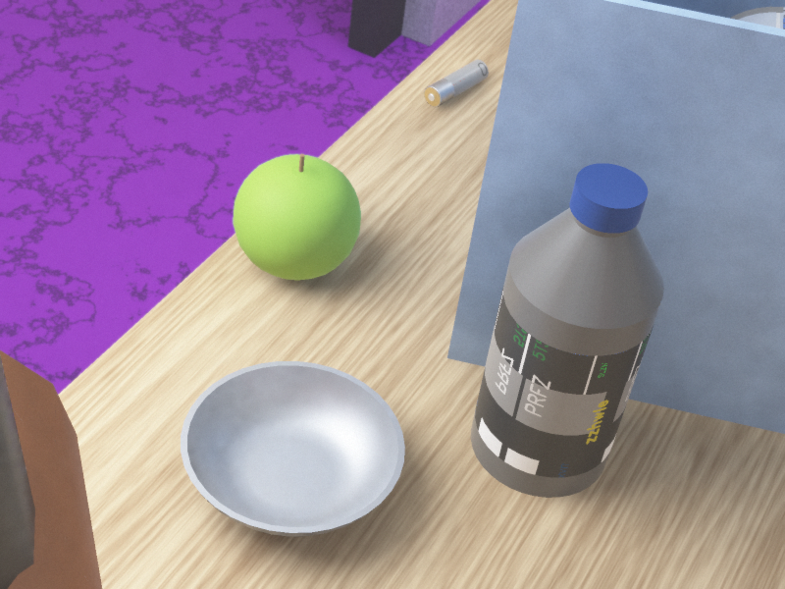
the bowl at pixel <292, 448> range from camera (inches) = 24.8
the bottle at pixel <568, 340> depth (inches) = 22.1
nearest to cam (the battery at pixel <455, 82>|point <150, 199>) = battery at pixel <455, 82>
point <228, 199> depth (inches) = 83.8
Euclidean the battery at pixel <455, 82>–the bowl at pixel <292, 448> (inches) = 12.7
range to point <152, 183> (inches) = 84.2
